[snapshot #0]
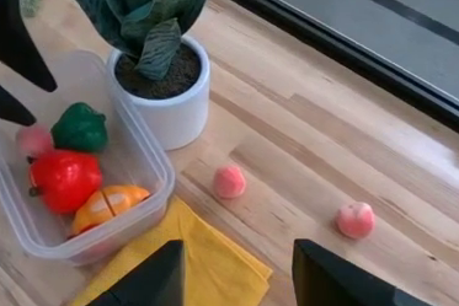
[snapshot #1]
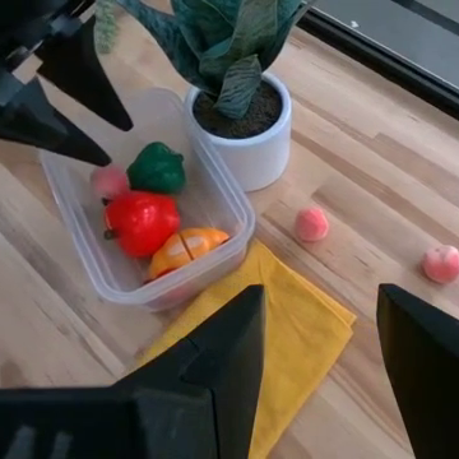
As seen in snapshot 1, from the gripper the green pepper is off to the left.
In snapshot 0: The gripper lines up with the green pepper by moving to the left.
